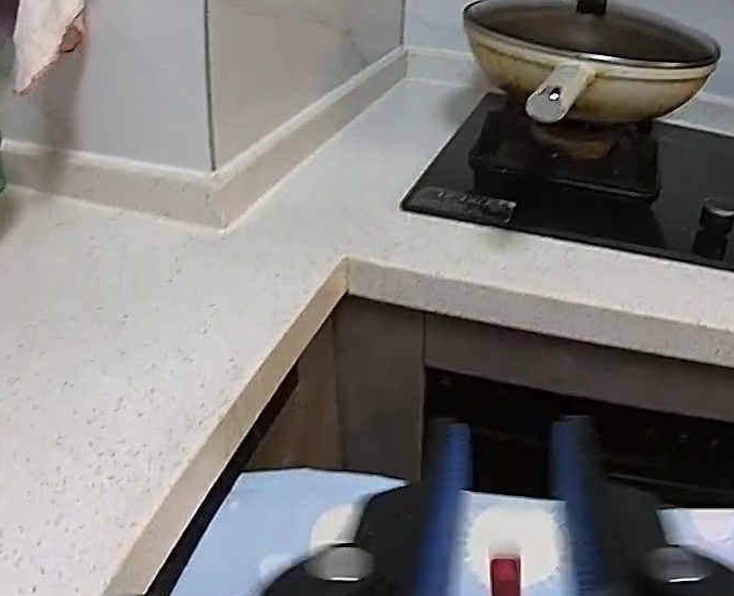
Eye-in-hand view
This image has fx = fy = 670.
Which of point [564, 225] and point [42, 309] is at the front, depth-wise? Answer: point [42, 309]
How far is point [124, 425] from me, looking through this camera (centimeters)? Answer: about 43.6 centimeters
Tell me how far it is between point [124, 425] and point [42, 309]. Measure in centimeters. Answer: about 17.8 centimeters
